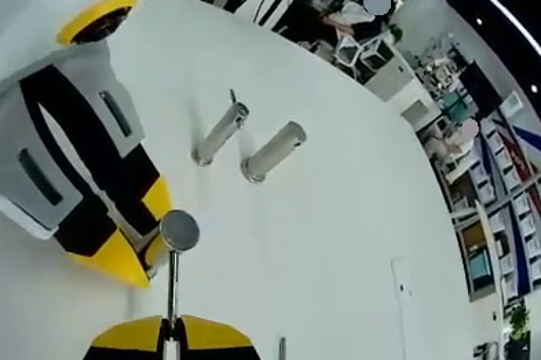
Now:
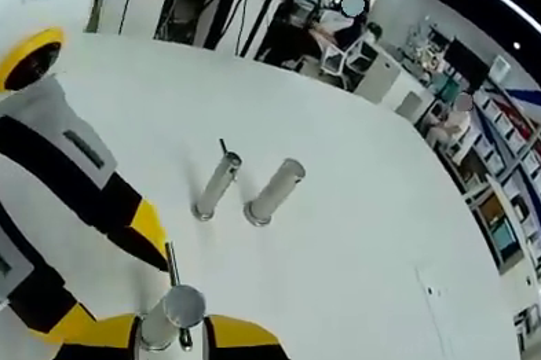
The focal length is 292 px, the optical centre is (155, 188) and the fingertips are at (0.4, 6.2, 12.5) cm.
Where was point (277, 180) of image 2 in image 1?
[277, 141]
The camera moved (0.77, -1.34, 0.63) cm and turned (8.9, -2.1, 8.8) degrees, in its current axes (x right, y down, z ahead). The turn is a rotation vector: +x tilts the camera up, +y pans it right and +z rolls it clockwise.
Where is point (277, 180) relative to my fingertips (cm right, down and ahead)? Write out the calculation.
Same point in image 1: (277, 141)
Lens distortion: too large to triangulate
Depth by eye ≈ 20.7 cm
Right of the camera ≈ 9.3 cm
Down from the camera ≈ -0.6 cm
From the fingertips = (right, down, depth) - fingertips = (9.3, -0.6, 20.7) - (0.4, 6.2, 12.5) = (8.9, -6.8, 8.2) cm
If I closed now, would that point be between the fingertips? no
